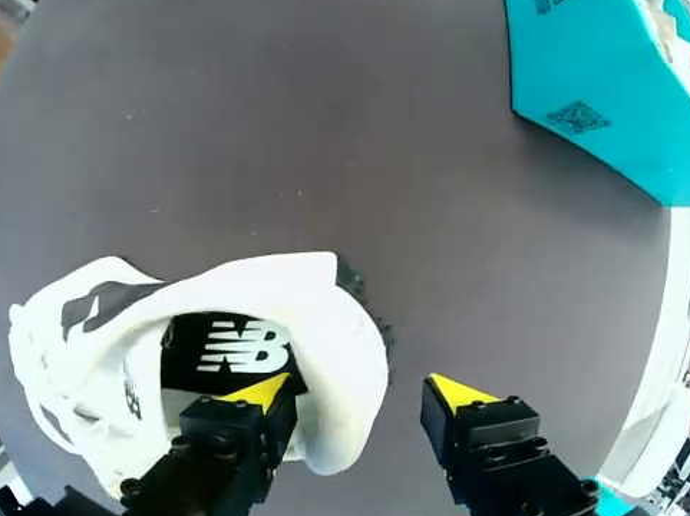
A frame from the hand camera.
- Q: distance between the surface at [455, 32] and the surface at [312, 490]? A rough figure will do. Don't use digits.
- Four hundred one millimetres
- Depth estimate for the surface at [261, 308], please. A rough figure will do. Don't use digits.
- One hundred four millimetres
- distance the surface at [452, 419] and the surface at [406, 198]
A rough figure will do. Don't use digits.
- One hundred forty-six millimetres
